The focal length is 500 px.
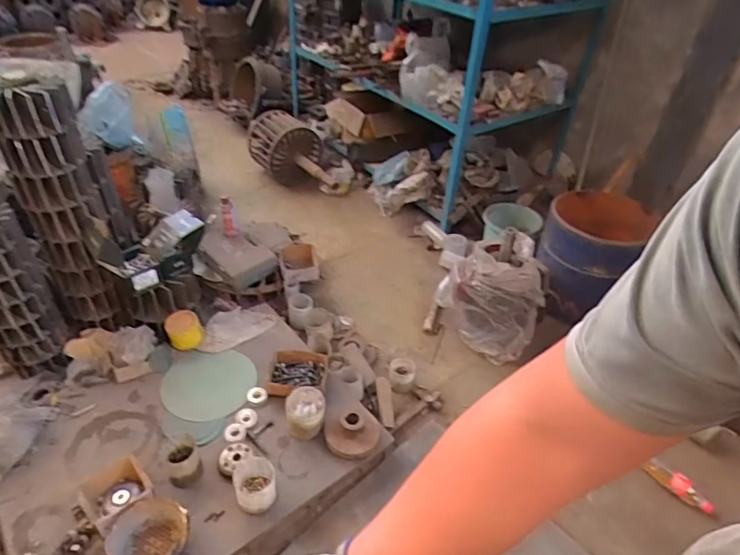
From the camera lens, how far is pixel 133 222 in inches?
83.27

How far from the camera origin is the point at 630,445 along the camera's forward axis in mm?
357

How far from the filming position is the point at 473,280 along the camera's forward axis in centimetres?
181.4

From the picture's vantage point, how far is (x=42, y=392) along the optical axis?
1.53 m

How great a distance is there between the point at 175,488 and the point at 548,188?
2.26m

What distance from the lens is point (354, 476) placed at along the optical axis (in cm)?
141.9

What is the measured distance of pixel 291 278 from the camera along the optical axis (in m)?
1.91

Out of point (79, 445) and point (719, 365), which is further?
point (79, 445)

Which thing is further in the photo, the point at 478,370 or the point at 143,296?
the point at 478,370

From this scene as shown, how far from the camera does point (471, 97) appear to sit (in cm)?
269.1

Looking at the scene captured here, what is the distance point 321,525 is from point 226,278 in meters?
0.94

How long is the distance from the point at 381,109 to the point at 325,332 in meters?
1.56

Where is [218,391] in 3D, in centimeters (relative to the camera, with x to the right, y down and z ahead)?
(-47.6, 35.8, 154.9)

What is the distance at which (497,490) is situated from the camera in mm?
393

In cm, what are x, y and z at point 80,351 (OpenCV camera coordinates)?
(-101.0, 26.0, 170.9)

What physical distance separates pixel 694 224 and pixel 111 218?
1854 mm

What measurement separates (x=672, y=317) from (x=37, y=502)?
5.068 ft

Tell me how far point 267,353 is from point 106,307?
0.59 meters

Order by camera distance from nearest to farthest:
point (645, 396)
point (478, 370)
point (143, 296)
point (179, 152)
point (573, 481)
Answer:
1. point (645, 396)
2. point (573, 481)
3. point (143, 296)
4. point (478, 370)
5. point (179, 152)

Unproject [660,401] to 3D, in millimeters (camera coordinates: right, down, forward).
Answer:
(175, 75, 304)

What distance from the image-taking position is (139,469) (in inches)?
51.38

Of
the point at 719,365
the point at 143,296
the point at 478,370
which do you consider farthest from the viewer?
the point at 478,370

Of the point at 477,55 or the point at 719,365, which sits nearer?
the point at 719,365
